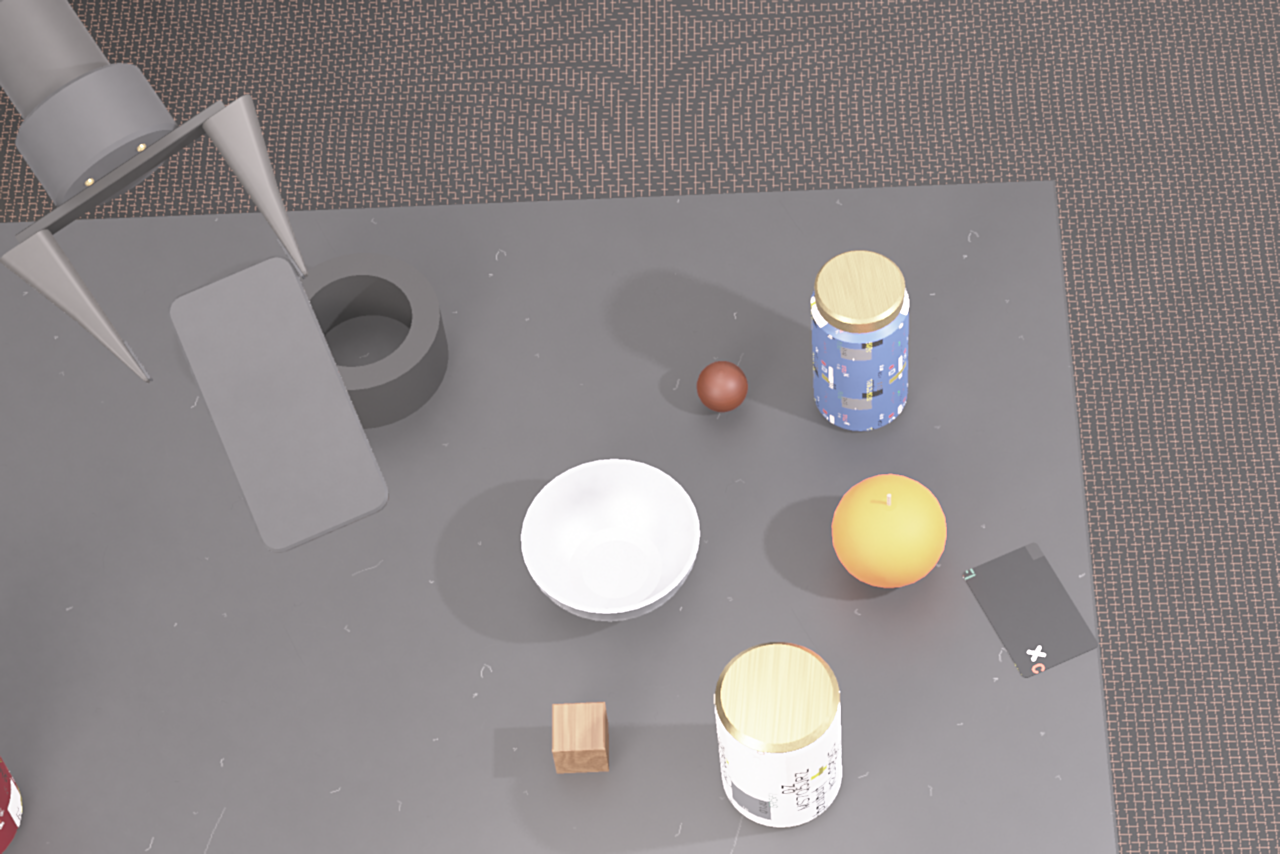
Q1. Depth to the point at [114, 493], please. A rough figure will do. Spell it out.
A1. One hundred ninety-six centimetres

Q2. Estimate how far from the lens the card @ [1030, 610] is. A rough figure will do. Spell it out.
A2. One hundred eighty-seven centimetres

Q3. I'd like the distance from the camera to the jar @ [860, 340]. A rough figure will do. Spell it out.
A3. One hundred eighty-six centimetres

